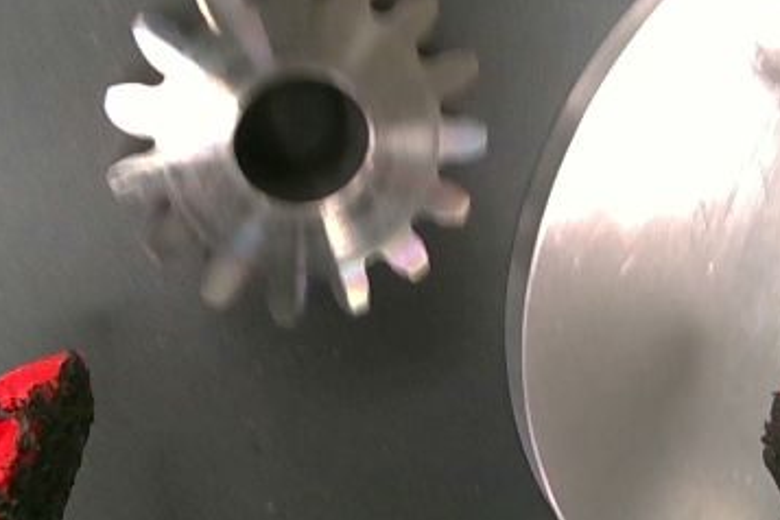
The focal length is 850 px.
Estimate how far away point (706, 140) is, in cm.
12.0
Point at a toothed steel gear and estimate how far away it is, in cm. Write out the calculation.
Pixel: (298, 127)
Edge pixels: (204, 23), (427, 264)
Size in pixels = √((427 − 204)² + (264 − 23)²) = 328 px
Actual size ≈ 4.2 cm
Depth = focal length × actual size / size in pixels = 850 × 4.2 / 328 = 10.9 cm
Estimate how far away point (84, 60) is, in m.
0.109
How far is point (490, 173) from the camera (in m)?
0.124
